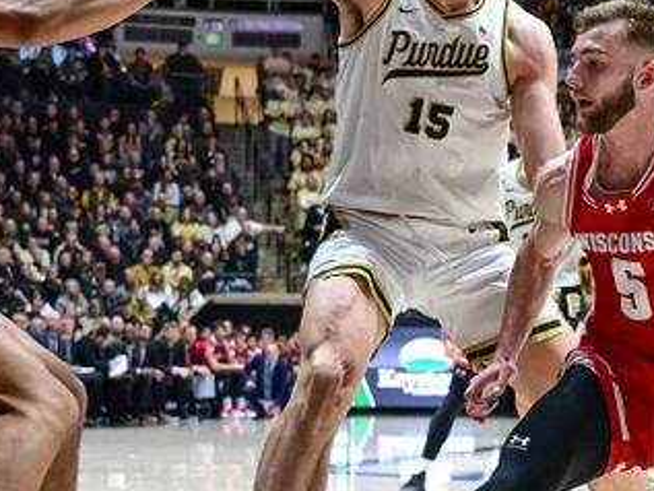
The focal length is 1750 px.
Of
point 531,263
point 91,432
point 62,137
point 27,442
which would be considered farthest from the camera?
point 62,137

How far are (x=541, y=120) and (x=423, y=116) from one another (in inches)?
15.8

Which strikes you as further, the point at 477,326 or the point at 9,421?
the point at 477,326

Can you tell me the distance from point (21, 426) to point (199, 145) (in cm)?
2302

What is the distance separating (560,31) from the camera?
97.1 feet

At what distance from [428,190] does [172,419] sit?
55.3 ft

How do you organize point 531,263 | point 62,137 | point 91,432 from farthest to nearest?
point 62,137, point 91,432, point 531,263

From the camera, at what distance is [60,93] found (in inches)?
1046

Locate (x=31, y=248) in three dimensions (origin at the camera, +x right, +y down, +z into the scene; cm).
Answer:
(-384, 4, 2310)

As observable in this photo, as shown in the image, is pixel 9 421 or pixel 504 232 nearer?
pixel 9 421

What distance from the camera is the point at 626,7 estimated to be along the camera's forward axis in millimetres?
4798

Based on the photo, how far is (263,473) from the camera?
5103 mm

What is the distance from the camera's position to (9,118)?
25.2m

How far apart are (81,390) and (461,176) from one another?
1763mm

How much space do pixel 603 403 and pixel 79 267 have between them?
18.8 meters

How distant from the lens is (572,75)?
4732 mm

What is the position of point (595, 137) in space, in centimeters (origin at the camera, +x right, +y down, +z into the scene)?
(76, -31, 491)

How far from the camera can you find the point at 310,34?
3211cm

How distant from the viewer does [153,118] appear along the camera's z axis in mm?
27081

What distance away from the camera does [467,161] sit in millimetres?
5867

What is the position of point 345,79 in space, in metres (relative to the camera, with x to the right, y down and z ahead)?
(0.06, -0.56, 5.93)

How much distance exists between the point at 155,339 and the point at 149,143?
5147mm
